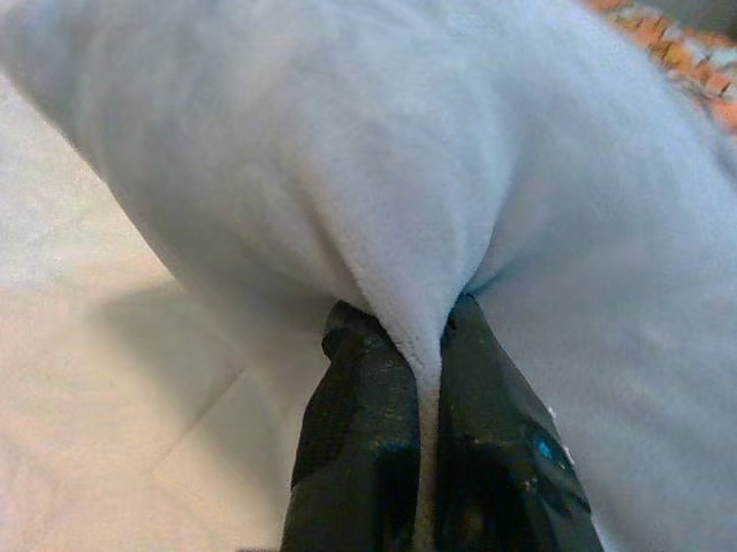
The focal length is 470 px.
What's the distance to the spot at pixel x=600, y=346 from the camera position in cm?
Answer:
10.2
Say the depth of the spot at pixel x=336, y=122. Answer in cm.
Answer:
7.8
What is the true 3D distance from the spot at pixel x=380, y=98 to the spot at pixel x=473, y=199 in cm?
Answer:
2.3
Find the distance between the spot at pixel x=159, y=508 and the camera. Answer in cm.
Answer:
23.5
